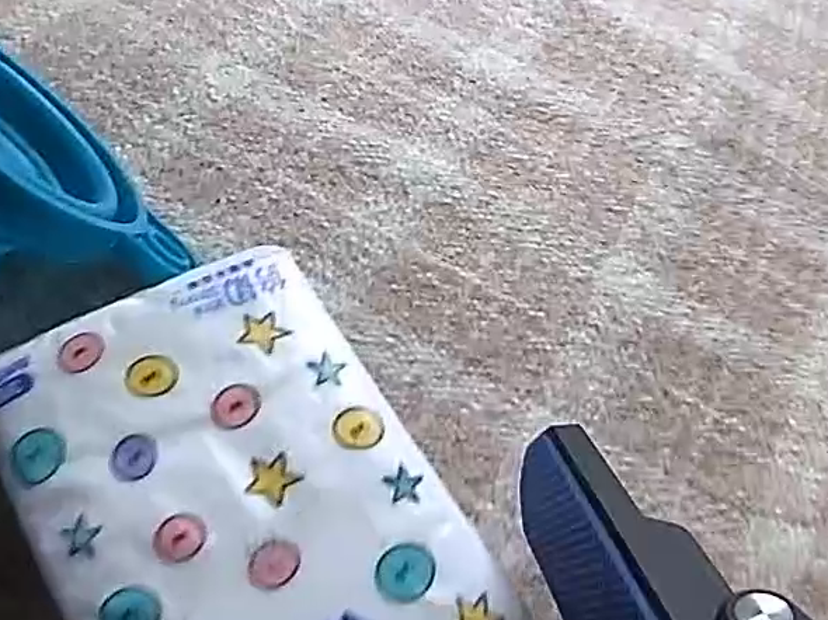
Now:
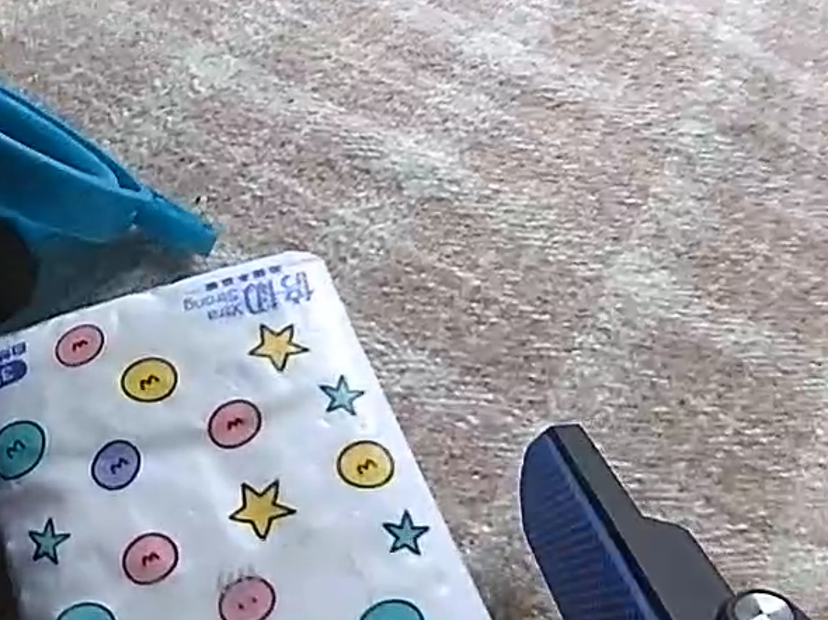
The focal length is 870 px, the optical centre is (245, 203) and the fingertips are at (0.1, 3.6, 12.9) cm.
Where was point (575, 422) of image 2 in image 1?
[573, 418]
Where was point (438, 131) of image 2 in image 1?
[440, 140]
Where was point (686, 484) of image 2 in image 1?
[671, 468]
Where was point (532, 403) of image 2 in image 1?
[530, 392]
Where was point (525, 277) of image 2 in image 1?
[522, 276]
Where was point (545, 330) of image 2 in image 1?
[540, 326]
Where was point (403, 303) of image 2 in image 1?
[410, 299]
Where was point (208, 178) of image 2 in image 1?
[227, 182]
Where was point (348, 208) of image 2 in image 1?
[358, 211]
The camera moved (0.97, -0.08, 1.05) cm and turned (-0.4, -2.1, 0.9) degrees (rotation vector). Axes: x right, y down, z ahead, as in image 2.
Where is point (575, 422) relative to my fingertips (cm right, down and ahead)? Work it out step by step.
Same point in image 1: (573, 418)
Lens distortion: significant, but it mostly cancels in the depth
Corrected for the turn = (573, 418) rotated by (0.4, 2.1, -0.9) degrees = (613, 409)
Disparity in x = 613 − 575 = 38 px
Pixels from centre = 613 − 245 = 368 px
Depth = (focal length × move right − pixels from centre × move ahead) / disparity = (870 × 0.97 − 368 × 1.05) / 38 = (843.9 − 386.4) / 38 = 457.5 / 38 = 12.0 cm
Right of the camera ≈ 5.0 cm
Down from the camera ≈ 3.3 cm
Offset = (right, down, depth) − fingertips = (5.0, 3.3, 12.0) − (0.1, 3.6, 12.9) = (4.9, -0.3, -0.9) cm
Between the fingers? maybe
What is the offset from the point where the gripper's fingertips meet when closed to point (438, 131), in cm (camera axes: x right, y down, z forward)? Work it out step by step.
Same point in image 1: (440, 140)
Lens distortion: small
Corrected for the turn = (440, 140) rotated by (0.4, 2.1, -0.9) degrees = (473, 130)
Disparity in x = 473 − 438 = 35 px
Pixels from centre = 473 − 245 = 228 px
Depth = (focal length × move right − pixels from centre × move ahead) / disparity = (870 × 0.97 − 228 × 1.05) / 35 = (843.9 − 239.4) / 35 = 604.5 / 35 = 17.3 cm
Right of the camera = (x − centre x) × depth / focal length = (438 − 245) × 17.3 / 870 = 3.8 cm
Down from the camera = (y − centre y) × depth / focal length = (131 − 203) × 17.3 / 870 = -1.4 cm
Offset = (right, down, depth) − fingertips = (3.8, -1.4, 17.3) − (0.1, 3.6, 12.9) = (3.7, -5.0, 4.4) cm
Between the fingers? no
